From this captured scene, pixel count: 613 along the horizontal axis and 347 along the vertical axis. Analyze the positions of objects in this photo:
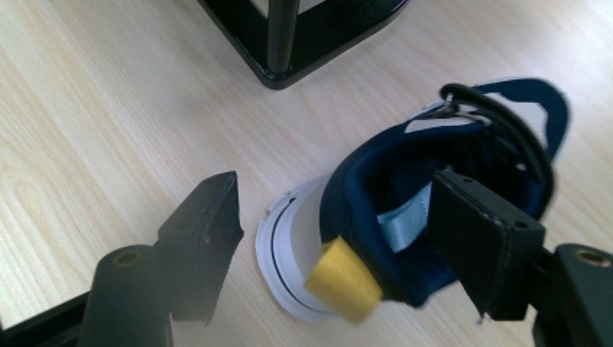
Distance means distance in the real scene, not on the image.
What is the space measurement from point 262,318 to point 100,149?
14.7 centimetres

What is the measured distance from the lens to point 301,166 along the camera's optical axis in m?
0.213

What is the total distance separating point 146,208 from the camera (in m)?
0.193

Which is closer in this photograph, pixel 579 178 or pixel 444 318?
pixel 444 318

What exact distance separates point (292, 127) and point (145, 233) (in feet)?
0.379

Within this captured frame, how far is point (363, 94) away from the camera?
0.766ft

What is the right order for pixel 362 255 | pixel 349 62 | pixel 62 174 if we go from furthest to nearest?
pixel 349 62
pixel 62 174
pixel 362 255

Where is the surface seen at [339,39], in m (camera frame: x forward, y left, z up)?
(0.230, -0.025, 0.099)

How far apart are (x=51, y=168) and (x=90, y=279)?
73 millimetres

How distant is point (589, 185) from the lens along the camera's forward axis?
23.9cm

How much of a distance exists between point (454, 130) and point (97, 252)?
21.0 centimetres

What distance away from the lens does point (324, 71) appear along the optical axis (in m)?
0.234

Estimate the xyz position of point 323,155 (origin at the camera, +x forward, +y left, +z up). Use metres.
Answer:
(0.218, -0.012, 0.013)

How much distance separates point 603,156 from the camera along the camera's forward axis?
0.248 metres

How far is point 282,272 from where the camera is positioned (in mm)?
190

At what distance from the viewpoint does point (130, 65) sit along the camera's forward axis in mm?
215

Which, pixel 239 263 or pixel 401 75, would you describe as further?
pixel 401 75

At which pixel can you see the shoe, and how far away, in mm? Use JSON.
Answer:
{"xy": [409, 223], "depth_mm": 145}
